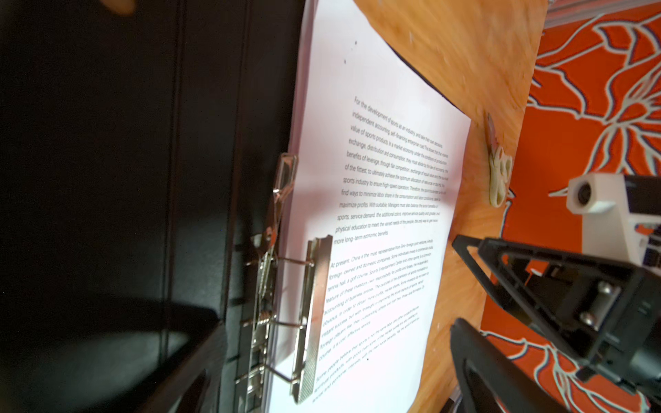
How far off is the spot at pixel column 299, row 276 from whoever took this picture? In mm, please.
Approximately 119 mm
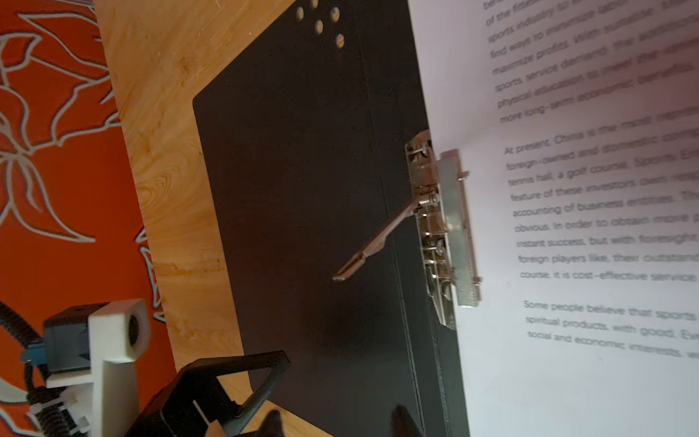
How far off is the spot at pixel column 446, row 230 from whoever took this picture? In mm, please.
Approximately 182 mm
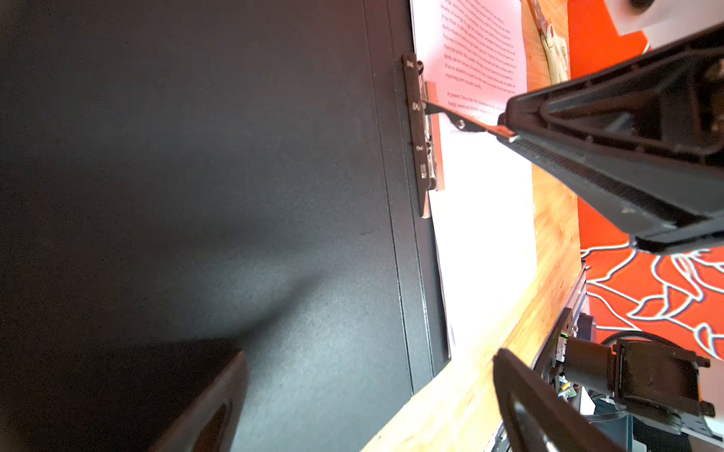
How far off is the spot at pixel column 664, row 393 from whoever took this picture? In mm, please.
Approximately 312 mm
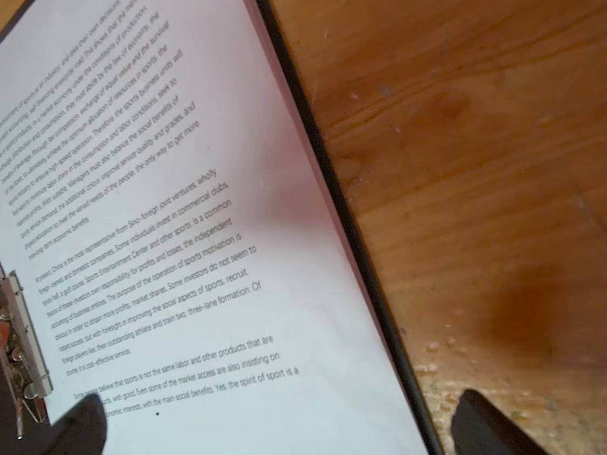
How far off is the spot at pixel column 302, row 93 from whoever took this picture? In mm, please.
Approximately 128 mm
